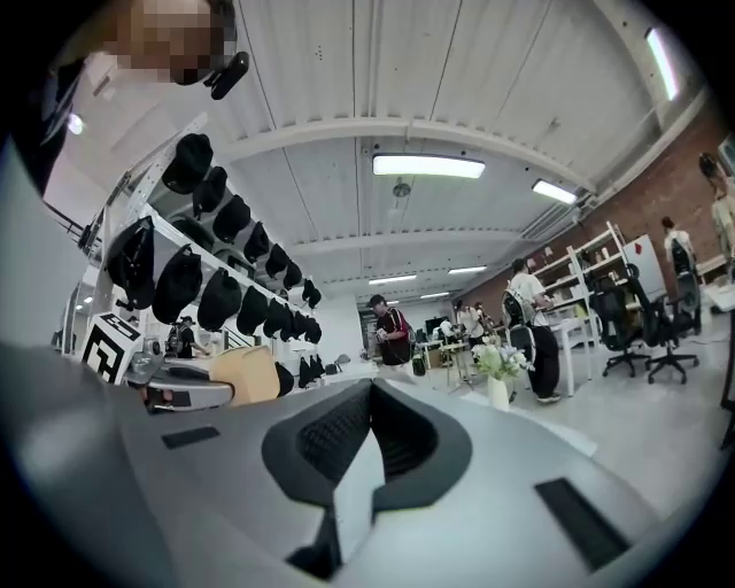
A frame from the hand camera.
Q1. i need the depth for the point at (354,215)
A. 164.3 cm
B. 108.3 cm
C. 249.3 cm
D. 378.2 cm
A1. C. 249.3 cm

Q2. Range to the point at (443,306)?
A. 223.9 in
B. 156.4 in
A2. A. 223.9 in

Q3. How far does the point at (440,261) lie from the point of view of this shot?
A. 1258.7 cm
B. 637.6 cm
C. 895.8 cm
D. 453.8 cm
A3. D. 453.8 cm

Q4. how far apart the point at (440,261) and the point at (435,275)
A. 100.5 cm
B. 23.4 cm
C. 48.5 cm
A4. C. 48.5 cm

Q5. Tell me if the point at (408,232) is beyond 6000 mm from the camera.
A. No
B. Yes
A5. A. No

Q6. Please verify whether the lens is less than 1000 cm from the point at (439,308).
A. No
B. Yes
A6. B. Yes

